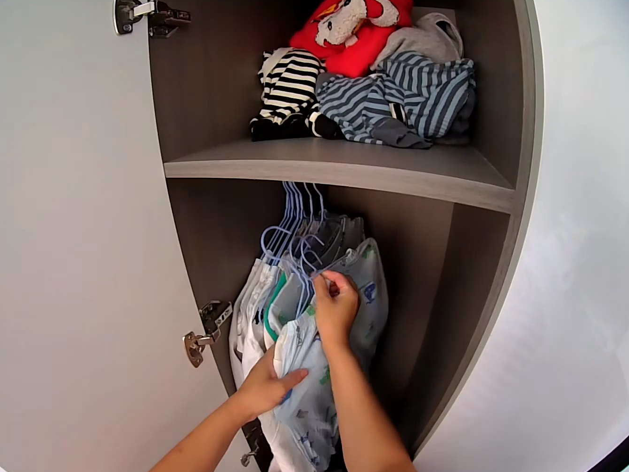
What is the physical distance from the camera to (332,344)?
0.411m

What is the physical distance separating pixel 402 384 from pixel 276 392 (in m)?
0.793

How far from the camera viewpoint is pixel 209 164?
254 mm

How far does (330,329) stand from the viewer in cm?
42.4

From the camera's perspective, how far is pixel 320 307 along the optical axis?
1.464 feet

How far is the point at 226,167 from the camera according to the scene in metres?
0.249

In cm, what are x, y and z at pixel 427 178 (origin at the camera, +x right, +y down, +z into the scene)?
(7.7, -4.0, 18.5)

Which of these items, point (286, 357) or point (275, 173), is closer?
point (275, 173)

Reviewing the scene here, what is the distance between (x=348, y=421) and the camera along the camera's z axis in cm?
34.6

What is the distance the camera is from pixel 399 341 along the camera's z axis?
0.898 m

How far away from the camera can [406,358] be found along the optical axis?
3.010ft

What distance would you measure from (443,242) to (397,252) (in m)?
0.133

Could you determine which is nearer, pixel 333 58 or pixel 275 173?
pixel 275 173

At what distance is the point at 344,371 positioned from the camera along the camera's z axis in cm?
38.1

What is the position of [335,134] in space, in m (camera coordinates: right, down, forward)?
(0.027, -0.129, 0.352)

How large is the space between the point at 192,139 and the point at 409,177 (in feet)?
0.908

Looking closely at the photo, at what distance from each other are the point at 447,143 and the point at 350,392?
374mm

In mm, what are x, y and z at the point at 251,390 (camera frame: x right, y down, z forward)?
(-82, 206, 343)

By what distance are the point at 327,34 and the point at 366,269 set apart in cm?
43.6

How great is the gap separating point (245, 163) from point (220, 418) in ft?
1.011
